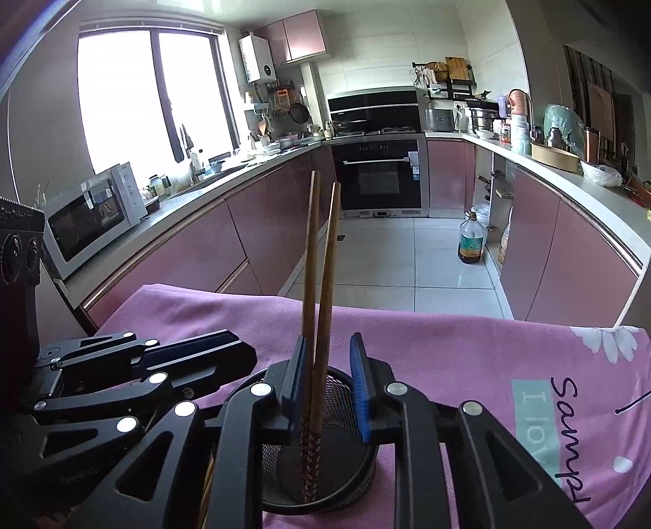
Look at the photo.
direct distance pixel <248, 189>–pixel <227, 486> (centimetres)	122.8
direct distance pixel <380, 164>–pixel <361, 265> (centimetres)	96.1
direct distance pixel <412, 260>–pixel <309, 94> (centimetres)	203.8
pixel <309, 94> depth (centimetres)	209.2
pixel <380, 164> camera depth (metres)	1.958
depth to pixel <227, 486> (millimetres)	36
